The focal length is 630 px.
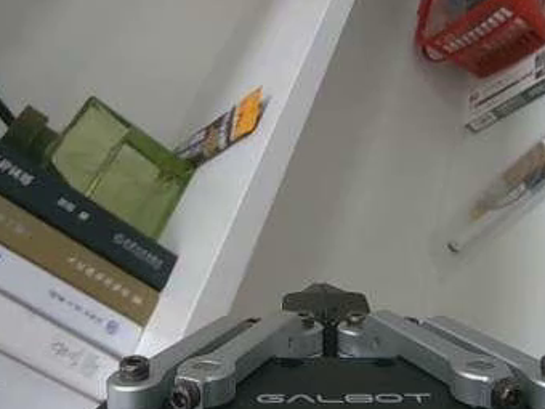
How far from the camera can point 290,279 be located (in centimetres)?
63.3

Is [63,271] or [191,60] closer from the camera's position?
[63,271]

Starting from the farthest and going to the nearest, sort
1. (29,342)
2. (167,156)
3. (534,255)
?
(534,255) > (167,156) > (29,342)

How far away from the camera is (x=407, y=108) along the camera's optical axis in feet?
2.77

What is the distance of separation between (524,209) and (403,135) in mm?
201

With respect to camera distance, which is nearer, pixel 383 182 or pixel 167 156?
pixel 167 156

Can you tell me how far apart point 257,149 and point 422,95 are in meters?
0.57

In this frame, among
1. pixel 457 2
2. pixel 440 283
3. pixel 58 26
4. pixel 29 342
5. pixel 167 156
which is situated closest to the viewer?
pixel 29 342

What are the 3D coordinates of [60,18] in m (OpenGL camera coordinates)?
(-0.197, 0.173, -0.579)

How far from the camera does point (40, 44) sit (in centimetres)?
55.9

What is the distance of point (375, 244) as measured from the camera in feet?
2.36

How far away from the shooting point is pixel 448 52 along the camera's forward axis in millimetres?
861

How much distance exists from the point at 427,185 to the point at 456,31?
0.21 meters

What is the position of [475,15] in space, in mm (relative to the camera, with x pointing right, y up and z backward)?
(263, 245, -792)

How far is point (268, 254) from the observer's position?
62.7 centimetres

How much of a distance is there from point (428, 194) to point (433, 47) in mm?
213

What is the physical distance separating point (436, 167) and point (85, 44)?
1.565 ft

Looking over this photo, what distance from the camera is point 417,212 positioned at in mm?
782

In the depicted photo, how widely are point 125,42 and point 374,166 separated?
0.33 m

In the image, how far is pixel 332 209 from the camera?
70.0cm

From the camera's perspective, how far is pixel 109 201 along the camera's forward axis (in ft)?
1.36

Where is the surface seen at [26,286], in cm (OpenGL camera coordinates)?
(-11.7, -3.8, -30.6)

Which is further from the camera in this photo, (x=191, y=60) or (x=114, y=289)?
(x=191, y=60)
